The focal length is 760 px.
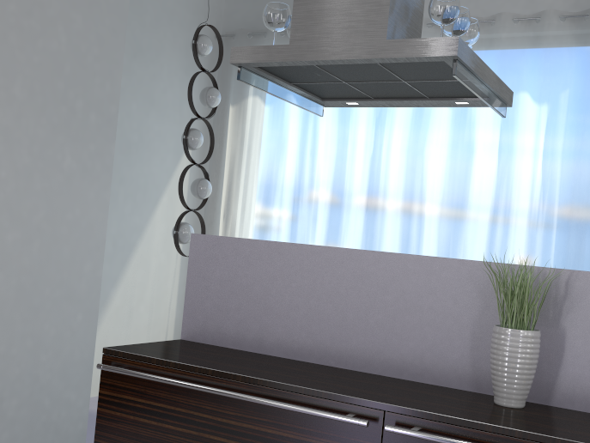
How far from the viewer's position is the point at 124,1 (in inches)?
176

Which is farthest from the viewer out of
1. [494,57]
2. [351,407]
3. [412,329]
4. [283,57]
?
[494,57]

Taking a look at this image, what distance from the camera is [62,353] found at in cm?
422

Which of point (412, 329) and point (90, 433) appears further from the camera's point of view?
point (90, 433)

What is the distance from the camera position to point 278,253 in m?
2.98

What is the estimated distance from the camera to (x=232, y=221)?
659cm

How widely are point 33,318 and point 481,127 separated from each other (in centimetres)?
343

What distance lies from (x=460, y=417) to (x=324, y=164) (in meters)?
4.20

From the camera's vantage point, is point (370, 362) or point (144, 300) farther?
point (144, 300)

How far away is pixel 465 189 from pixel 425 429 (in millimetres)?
3709

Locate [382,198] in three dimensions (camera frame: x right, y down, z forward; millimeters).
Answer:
(686, -177, 5981)

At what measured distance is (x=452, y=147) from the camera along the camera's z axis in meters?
5.68

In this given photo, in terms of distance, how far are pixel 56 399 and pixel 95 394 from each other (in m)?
1.58

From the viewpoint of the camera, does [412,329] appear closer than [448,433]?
No

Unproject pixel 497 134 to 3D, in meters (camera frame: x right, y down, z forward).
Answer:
(1.46, -0.63, 5.54)

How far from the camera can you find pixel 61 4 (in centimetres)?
405

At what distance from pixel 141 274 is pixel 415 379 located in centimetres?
381

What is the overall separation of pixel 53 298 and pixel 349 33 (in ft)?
7.35

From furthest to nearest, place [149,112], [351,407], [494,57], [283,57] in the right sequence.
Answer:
[149,112] → [494,57] → [283,57] → [351,407]

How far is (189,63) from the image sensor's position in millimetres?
6486

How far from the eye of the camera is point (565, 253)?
527cm

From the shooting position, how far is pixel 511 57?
556cm

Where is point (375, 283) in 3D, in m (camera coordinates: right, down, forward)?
(0.29, 0.23, 2.78)
